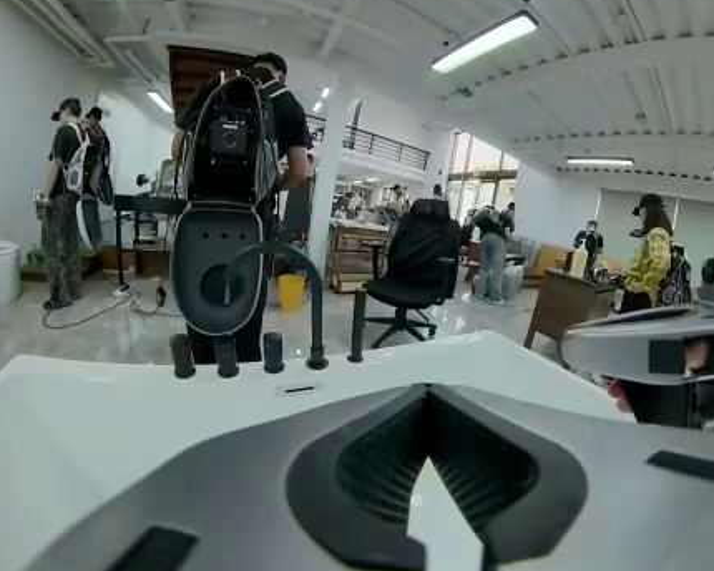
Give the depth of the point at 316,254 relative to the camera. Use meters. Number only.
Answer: 3.05
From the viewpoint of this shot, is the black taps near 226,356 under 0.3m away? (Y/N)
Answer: N.
